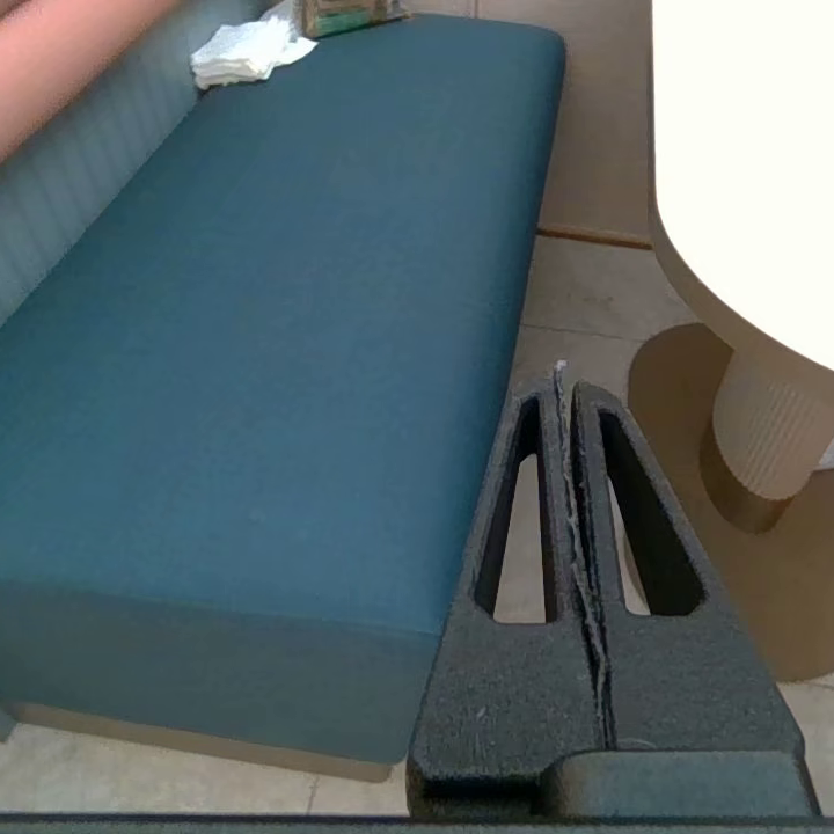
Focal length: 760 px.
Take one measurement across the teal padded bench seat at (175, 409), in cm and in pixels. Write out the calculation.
Actual size ≈ 87.9 cm
Opposite edges: (96, 714), (260, 84)
Size in the image = sqrt((260 - 96)^2 + (714 - 84)^2) = 651 px
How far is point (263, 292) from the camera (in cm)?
81.8
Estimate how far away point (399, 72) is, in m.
1.19
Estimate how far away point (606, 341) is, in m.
1.53
